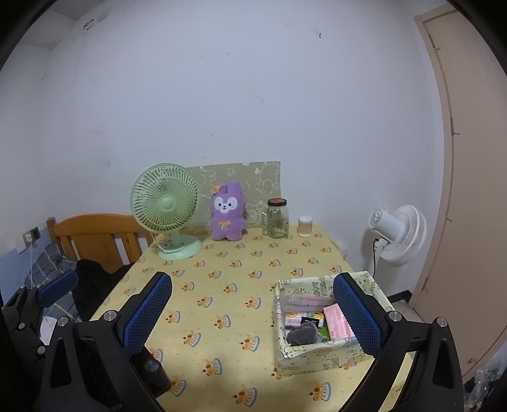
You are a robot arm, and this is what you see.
Q1. Say the green desk fan is blown leftward. Does it drift toward the middle or the edge of the image? Return JSON.
A1. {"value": "the edge"}

Q2. Shifting the jar which way, right or left in the camera view, would widen the horizontal gap between it and the green desk fan? Return JSON.
A2. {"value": "right"}

